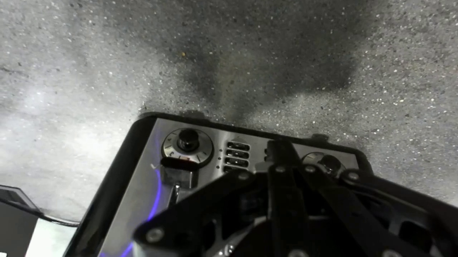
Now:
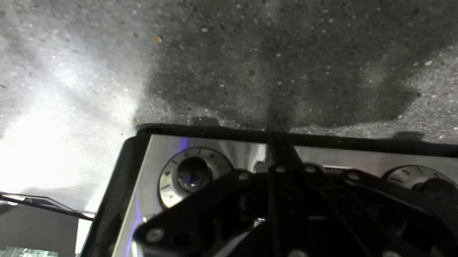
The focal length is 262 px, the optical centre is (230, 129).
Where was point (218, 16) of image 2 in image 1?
[219, 47]
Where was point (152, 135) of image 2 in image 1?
[158, 119]
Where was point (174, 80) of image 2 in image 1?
[183, 81]
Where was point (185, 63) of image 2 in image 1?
[194, 70]
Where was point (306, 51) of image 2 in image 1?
[263, 73]
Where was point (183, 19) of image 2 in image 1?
[201, 45]
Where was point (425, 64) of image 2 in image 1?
[323, 89]
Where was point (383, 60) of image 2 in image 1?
[302, 83]
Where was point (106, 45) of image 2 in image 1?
[149, 52]
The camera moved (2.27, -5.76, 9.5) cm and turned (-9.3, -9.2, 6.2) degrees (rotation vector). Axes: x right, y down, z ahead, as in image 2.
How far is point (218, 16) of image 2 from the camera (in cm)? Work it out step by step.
Same point in image 1: (219, 47)
Lens distortion: small
With the camera's turn undone = (219, 47) rotated by (9.3, 9.2, -6.2) degrees = (250, -4)
Disparity in x = 250 − 218 = 32 px
Pixels from centre = 250 − 230 = 20 px
Depth = (focal length × move right − pixels from centre × move ahead) ÷ disparity = (262 × 2.27 − 20 × 9.5) ÷ 32 = (594.74 − 190) ÷ 32 = 404.74 ÷ 32 = 12.6 cm
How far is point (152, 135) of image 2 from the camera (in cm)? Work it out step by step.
Same point in image 1: (158, 119)
Lens distortion: small
With the camera's turn undone = (158, 119) rotated by (9.3, 9.2, -6.2) degrees = (198, 82)
Disparity in y = 82 − 135 = -53 px
Pixels from centre = 82 − 129 = -47 px
Depth = (focal length × move down − pixels from centre × move ahead) ÷ disparity = (262 × (-5.76) − (-47) × 9.5) ÷ (-53) = (-1509.12 − (-446.5)) ÷ (-53) = -1062.62 ÷ (-53) = 20.0 cm
